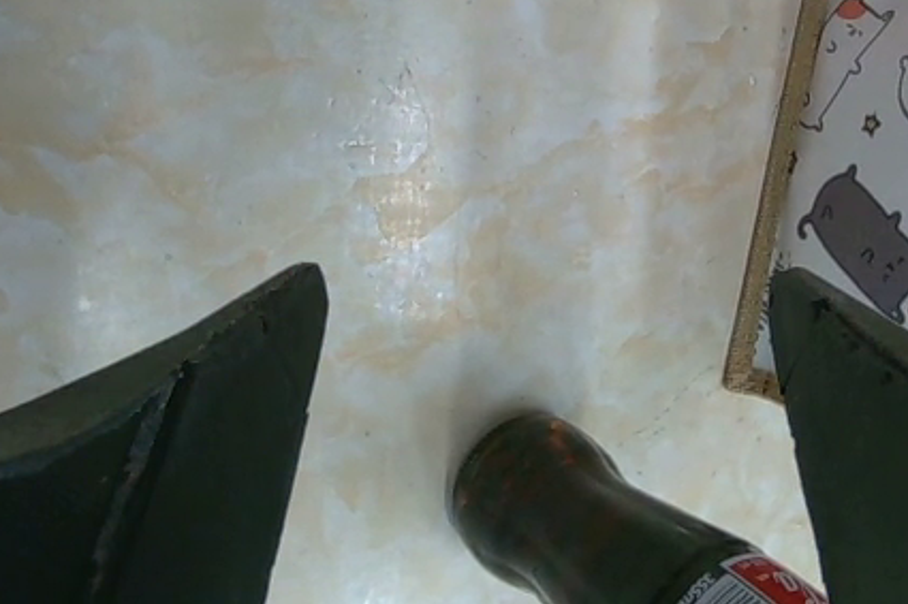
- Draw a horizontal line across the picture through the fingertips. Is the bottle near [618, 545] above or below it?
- below
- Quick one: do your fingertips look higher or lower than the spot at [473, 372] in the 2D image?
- higher
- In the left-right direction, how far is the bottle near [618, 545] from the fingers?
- 2.2 cm right
